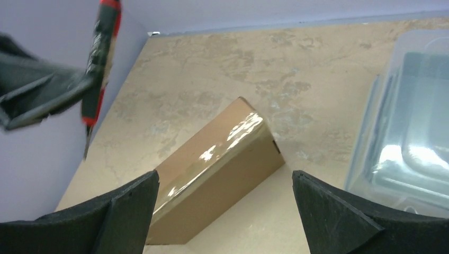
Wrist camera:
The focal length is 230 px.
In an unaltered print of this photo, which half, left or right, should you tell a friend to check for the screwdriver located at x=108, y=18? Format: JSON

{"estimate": "left"}

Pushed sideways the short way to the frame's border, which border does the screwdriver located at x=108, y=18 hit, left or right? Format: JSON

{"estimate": "left"}

